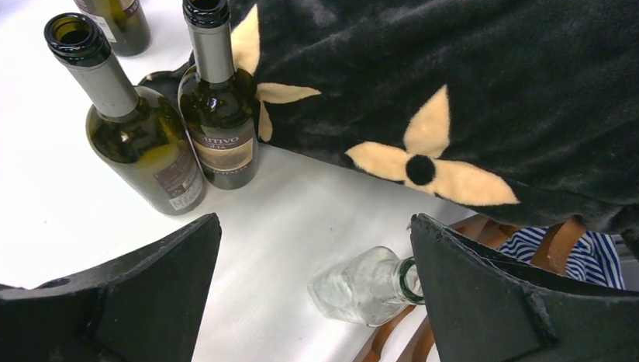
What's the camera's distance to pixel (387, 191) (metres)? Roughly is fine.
0.51m

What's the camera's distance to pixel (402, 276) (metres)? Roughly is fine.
0.21m

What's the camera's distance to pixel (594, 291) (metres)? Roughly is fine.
0.07m

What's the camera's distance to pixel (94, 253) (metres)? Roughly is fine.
0.41m

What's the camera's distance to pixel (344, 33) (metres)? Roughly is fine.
0.29m

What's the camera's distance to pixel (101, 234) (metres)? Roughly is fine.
0.42m

